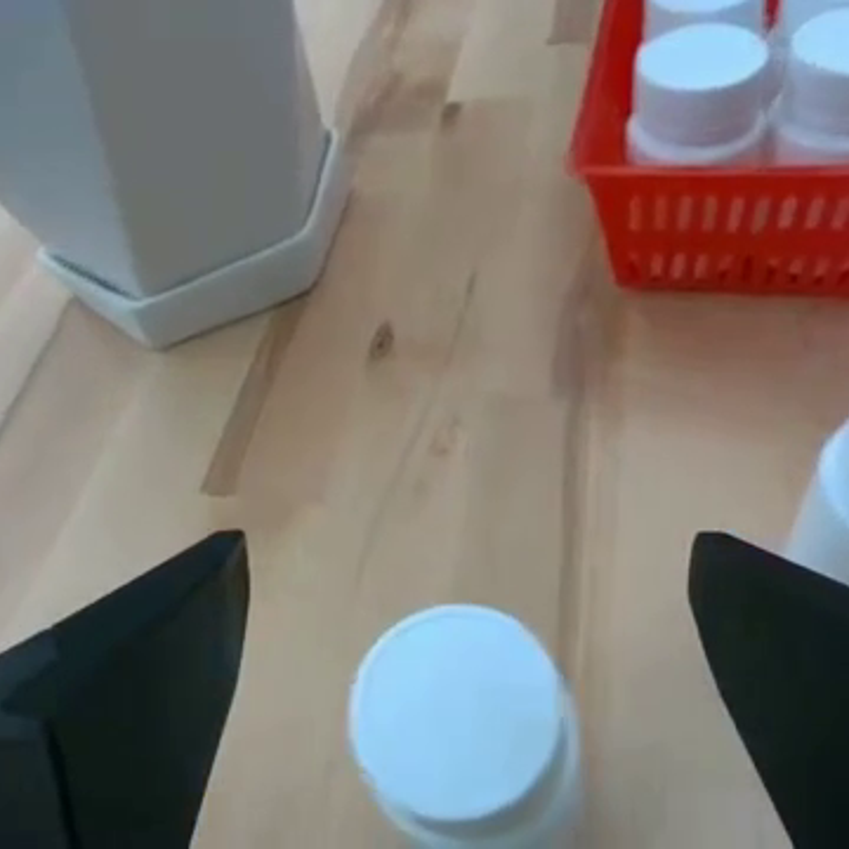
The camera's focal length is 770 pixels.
1. What's the approach distance from the fingertips to the bottle at (461, 706)? [cm] Round it. Say it as you would aloud.
two centimetres
2. Along the hand's up/down axis, how far is the bottle at (461, 706) from the gripper's pointing line? [cm] Round it. Say it as you would aloud.
down by four centimetres
